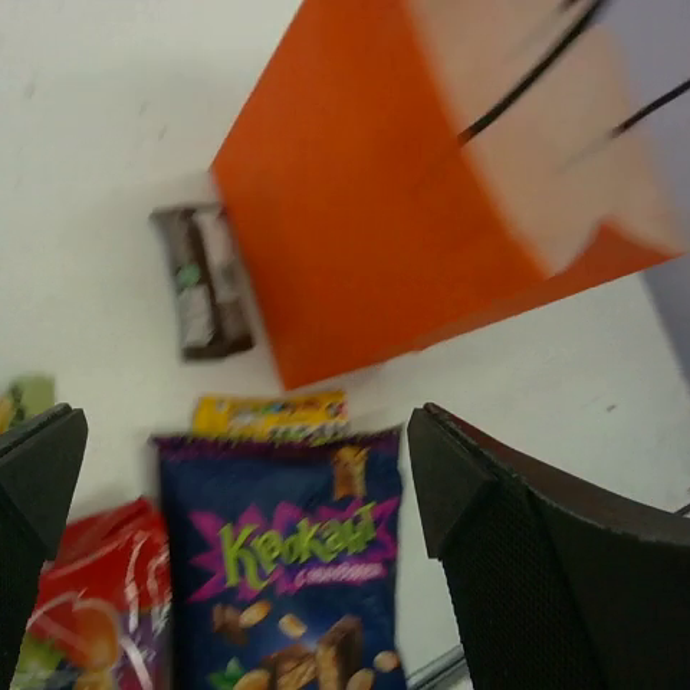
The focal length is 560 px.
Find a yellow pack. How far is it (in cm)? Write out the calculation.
Pixel: (314, 417)
Opposite edges: (192, 421), (346, 415)
Size in the image = √((346 - 192)² + (421 - 415)²) = 154 px
True size ≈ 12.4 cm
Distance = focal length · true size / size in the image = 560 · 12.4 / 154 = 45.1 cm
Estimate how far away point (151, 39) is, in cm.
50.2
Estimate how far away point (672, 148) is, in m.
0.66
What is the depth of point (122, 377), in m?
0.42
